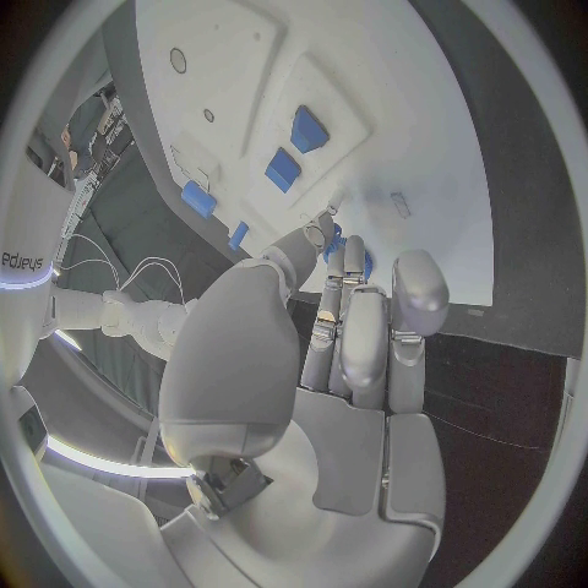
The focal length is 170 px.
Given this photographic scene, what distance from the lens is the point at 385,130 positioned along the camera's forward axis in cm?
6.8

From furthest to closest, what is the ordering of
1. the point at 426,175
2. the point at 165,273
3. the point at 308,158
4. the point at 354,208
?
the point at 165,273
the point at 354,208
the point at 308,158
the point at 426,175

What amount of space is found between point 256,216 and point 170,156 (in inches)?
7.56

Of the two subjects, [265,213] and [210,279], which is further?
[210,279]

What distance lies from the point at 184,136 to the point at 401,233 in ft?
0.819

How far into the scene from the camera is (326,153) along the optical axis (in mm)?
93

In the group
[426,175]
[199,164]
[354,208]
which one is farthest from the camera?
[199,164]

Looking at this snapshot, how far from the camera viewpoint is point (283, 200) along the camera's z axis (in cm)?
16.3

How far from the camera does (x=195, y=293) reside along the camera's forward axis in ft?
3.294

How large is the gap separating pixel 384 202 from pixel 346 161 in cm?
3.7

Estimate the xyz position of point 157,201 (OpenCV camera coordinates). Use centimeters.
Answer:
(-101.0, -54.5, 88.0)

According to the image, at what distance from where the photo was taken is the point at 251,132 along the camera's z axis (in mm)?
112

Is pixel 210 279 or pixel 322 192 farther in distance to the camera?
pixel 210 279

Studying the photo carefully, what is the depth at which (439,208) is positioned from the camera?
0.081 metres

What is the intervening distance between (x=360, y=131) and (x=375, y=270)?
123 mm

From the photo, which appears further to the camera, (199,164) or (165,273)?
(165,273)

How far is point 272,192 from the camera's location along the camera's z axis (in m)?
0.164

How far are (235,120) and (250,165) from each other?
46mm

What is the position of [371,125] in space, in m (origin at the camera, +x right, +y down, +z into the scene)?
(0.042, -0.077, 0.070)

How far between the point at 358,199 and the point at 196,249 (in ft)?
3.941

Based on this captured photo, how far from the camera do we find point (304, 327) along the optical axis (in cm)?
103.2

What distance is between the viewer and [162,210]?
2.953 ft

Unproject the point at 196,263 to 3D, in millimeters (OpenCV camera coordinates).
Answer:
(-699, -177, 1026)
